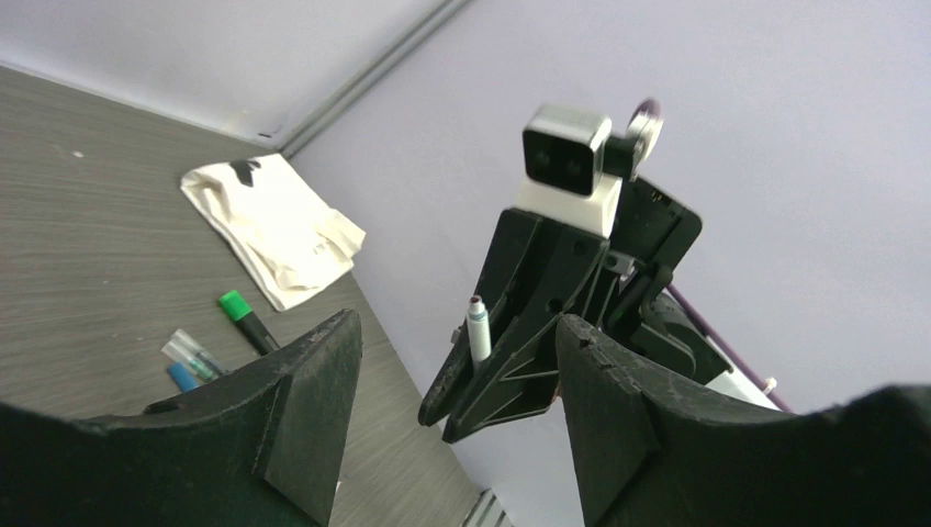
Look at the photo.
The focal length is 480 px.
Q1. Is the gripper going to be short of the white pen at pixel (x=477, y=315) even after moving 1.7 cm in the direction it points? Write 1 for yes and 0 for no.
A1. 1

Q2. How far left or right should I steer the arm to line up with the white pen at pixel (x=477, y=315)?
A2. right: 0.8 cm

